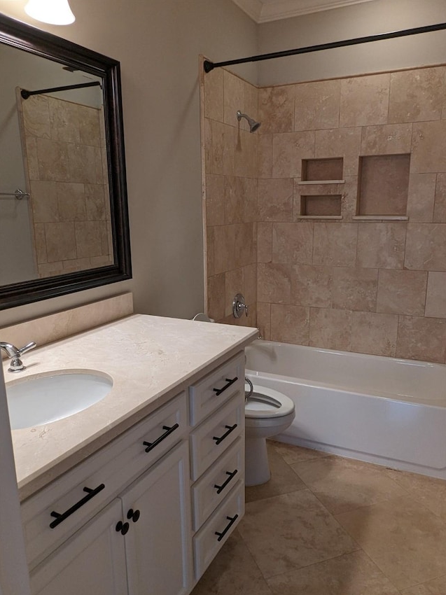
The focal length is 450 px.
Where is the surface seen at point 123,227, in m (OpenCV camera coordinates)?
(-0.43, -0.31, 1.98)

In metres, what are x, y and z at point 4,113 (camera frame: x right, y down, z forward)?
(-0.69, -0.58, 1.43)

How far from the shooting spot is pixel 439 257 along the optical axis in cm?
293

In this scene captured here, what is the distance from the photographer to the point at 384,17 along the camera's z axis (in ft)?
9.30

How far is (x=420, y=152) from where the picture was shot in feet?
9.39

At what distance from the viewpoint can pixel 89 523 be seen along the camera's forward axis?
40.3 inches

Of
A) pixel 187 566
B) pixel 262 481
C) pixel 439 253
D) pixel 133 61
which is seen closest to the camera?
pixel 187 566

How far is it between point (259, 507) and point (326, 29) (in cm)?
293

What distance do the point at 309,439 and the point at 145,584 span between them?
157cm

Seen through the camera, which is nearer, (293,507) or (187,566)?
(187,566)

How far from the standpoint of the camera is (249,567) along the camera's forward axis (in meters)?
1.80

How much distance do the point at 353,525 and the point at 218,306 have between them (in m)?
1.45

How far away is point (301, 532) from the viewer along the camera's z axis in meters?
1.99

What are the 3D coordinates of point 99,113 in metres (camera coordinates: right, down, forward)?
(-0.49, -0.74, 1.82)

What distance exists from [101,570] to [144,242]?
141 centimetres

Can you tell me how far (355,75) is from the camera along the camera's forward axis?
2945 millimetres

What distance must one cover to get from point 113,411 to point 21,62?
1.17 m

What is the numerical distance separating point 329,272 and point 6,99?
2.38 metres

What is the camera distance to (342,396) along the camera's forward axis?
8.26 feet

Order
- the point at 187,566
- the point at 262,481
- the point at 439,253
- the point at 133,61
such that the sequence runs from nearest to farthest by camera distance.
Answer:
the point at 187,566, the point at 133,61, the point at 262,481, the point at 439,253

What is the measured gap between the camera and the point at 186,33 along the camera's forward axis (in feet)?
7.62

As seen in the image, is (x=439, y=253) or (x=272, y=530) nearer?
(x=272, y=530)

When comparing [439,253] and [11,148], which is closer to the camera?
[11,148]
